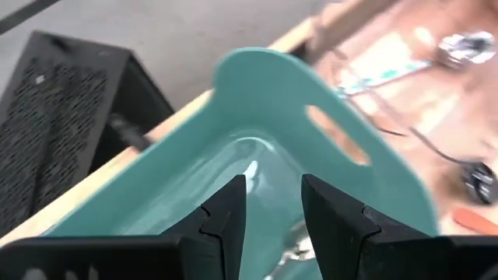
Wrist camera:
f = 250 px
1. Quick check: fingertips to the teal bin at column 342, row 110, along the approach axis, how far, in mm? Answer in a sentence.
Counting only the direction the gripper points, the teal bin at column 342, row 110 is ahead of the jaw tips by 63 millimetres.
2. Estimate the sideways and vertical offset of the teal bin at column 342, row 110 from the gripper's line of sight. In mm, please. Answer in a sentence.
Relative to where the gripper currently aims, the teal bin at column 342, row 110 lies 48 millimetres right and 20 millimetres up.
